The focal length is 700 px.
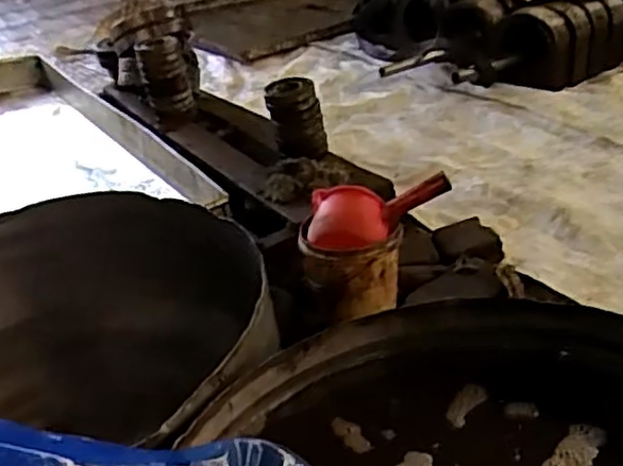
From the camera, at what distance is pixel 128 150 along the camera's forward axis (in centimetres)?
182.3

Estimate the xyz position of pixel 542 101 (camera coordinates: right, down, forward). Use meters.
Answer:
(0.685, -0.389, 2.098)

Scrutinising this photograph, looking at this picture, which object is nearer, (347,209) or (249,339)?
(249,339)

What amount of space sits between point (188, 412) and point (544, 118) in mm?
1634

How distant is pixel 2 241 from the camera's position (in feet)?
3.505

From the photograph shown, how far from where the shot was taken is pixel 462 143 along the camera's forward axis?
1.938 meters

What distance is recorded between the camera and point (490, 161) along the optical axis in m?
1.869

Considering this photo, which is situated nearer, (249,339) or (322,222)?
(249,339)

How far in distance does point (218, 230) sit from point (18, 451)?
70.2 centimetres

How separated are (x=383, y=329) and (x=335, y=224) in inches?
17.66

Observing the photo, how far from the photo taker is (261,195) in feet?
5.238

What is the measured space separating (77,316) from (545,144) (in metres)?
1.336

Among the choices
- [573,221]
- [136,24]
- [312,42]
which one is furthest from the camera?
[312,42]

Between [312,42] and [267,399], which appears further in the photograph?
[312,42]

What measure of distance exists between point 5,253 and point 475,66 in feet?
5.154

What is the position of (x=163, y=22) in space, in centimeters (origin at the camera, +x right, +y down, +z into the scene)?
(-40.8, -57.8, 199.7)

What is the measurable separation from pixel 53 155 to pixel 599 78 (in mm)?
1639

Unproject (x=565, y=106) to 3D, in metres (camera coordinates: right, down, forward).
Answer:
(0.739, -0.367, 2.063)

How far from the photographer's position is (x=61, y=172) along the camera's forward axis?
188.4 cm

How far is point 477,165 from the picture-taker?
1.854 m

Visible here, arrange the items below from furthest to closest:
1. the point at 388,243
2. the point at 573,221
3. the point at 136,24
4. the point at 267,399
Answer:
the point at 136,24
the point at 573,221
the point at 388,243
the point at 267,399

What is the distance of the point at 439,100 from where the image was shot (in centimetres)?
223.4

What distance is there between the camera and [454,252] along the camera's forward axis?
145.2 cm
